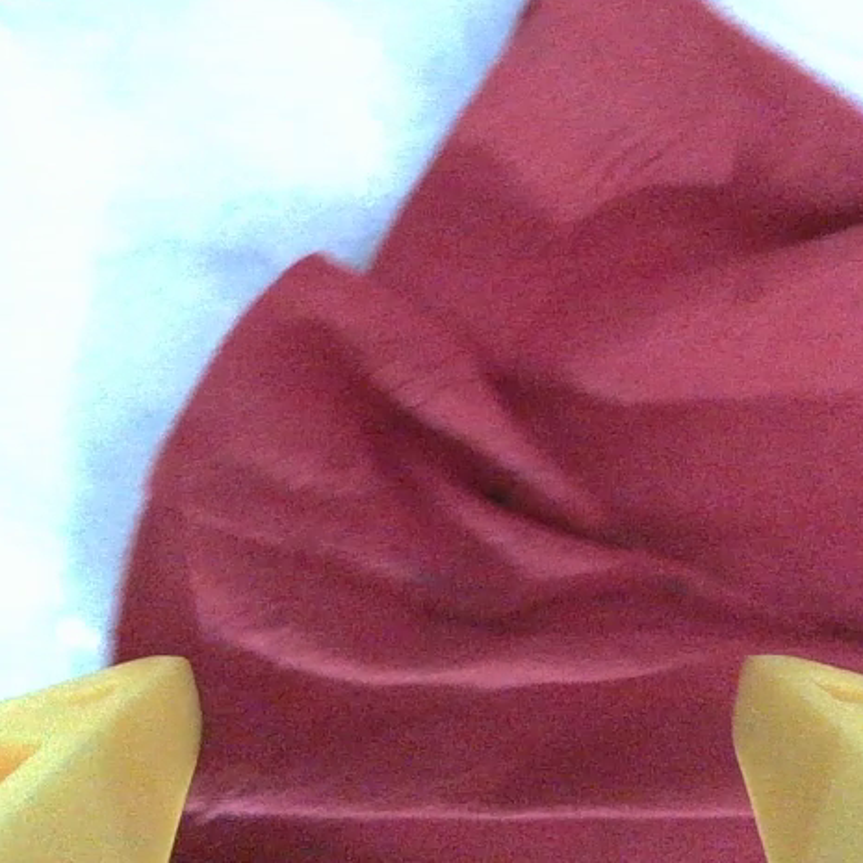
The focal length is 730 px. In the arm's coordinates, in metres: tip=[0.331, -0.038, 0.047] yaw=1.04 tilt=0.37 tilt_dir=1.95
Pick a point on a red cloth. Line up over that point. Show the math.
Red cloth: at (683, 388)
Spot straight below the gripper: (430, 616)
Offset right in the image ≈ 0.042 m
Offset up in the image ≈ 0.035 m
Image right, in the arm's axes = (cos(yaw), sin(yaw)) = (cos(1.04), sin(1.04)) = (0.506, 0.862)
Image up, in the arm's axes = (-sin(yaw), cos(yaw)) = (-0.862, 0.506)
Move = offset right × image right + offset up × image up = 0.042 × (0.506, 0.862) + 0.035 × (-0.862, 0.506) = (-0.009, 0.054) m
New position = tip + move = (0.331, -0.038) + (-0.009, 0.054) = (0.322, 0.016) m
Length of the move = √((-0.009)² + 0.054²) = 0.055 m
Lined up before the move (within 0.02 m)? 0.055 ≥ 0.02, so no
